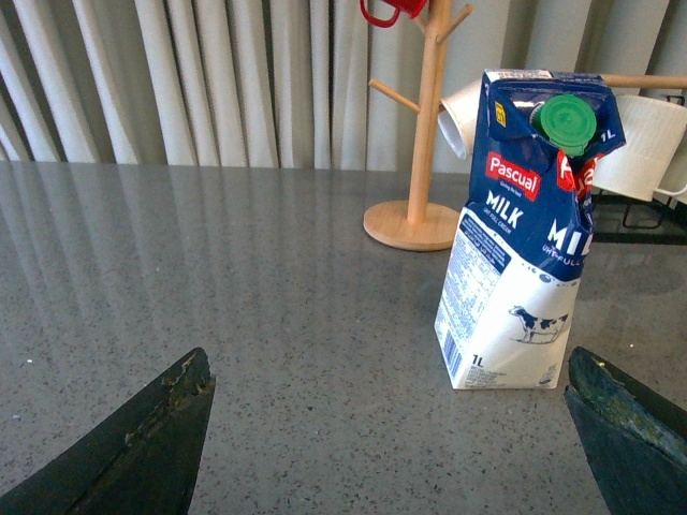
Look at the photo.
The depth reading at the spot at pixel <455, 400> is 11.5 inches.
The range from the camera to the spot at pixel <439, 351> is 13.2 inches.
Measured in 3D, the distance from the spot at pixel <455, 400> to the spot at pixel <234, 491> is 6.0 inches.
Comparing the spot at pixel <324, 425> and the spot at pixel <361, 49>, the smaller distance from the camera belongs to the spot at pixel <324, 425>.
